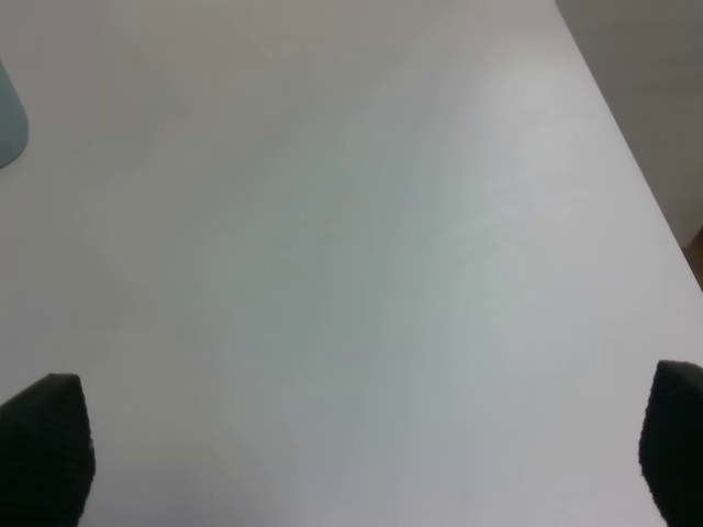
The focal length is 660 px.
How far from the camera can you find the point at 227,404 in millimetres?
350

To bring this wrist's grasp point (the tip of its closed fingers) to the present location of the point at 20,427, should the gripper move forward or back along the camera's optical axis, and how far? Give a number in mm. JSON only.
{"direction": "back", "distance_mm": 24}

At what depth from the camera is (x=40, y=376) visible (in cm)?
35.9

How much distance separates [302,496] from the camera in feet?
1.053

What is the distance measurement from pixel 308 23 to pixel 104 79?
175mm

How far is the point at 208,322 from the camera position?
0.381 metres

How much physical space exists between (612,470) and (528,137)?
247 millimetres

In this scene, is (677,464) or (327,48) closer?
(677,464)

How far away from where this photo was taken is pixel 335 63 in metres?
0.536

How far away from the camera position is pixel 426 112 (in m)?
0.500

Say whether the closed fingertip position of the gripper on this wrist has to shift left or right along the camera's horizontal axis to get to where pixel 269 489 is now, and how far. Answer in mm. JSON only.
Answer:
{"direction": "left", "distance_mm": 43}

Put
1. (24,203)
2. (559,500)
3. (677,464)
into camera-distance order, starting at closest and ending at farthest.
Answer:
(677,464) < (559,500) < (24,203)

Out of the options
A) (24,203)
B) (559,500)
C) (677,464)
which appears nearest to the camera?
(677,464)

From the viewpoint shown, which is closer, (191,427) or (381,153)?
(191,427)

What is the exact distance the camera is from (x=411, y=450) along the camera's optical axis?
33.6 cm

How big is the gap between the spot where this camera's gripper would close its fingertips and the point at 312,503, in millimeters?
217

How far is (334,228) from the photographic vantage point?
42.7cm

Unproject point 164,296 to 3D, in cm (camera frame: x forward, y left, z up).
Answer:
(39.1, 10.9, -1.7)

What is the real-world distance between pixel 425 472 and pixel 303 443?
0.063 metres

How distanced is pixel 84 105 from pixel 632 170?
15.67 inches

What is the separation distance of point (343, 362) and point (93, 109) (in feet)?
0.926

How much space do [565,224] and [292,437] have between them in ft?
0.736

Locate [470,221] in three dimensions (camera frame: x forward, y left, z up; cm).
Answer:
(43.3, -7.9, 3.0)

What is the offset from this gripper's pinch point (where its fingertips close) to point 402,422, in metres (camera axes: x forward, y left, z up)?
(0.226, -0.023, -0.050)

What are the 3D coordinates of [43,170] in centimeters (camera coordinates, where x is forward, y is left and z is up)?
(45.4, 20.8, 6.6)

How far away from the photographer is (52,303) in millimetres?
387
